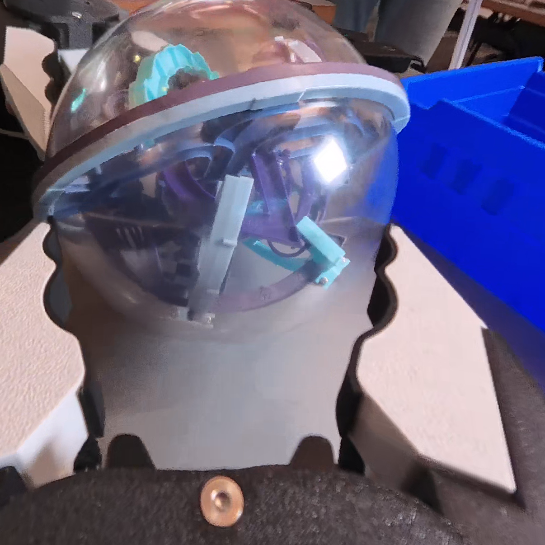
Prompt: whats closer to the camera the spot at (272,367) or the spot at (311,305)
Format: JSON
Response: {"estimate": "spot at (311,305)"}

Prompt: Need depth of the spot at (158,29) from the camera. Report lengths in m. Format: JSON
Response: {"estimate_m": 0.106}

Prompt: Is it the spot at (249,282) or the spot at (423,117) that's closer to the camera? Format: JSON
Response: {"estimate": "spot at (249,282)"}

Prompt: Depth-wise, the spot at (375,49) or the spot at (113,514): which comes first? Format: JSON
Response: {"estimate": "spot at (113,514)"}

